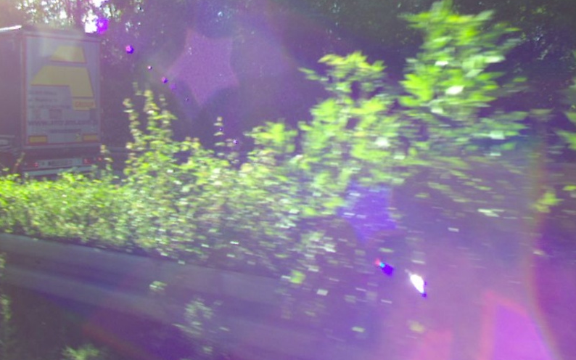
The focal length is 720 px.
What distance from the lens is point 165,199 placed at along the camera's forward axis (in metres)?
16.6

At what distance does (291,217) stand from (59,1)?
57.7m

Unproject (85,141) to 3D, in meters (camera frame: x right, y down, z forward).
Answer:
(-4.61, -0.83, 16.03)

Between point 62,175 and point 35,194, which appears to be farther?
point 35,194

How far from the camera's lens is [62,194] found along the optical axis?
23.9 feet

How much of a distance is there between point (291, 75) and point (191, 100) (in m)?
4.19

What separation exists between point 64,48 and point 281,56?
41.5ft

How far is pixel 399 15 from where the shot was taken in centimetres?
2015

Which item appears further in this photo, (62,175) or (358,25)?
(358,25)

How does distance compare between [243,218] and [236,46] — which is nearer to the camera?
[243,218]

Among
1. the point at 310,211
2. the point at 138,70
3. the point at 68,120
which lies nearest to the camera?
the point at 310,211

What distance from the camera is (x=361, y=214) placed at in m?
14.2

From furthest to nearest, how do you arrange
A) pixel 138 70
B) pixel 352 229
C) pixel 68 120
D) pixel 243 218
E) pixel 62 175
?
pixel 138 70 > pixel 68 120 > pixel 243 218 > pixel 352 229 > pixel 62 175

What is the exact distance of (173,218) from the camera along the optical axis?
1336 cm

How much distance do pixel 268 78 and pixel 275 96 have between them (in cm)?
92

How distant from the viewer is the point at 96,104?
1627cm

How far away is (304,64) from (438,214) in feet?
32.5

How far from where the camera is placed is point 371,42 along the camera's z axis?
74.2 ft

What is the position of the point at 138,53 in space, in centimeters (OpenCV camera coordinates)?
(-369, -300, 1733)

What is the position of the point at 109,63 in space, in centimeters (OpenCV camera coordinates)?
(-420, -264, 1652)

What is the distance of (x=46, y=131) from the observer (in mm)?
16107

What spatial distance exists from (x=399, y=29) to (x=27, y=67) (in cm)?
1012

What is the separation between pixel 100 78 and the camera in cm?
1632
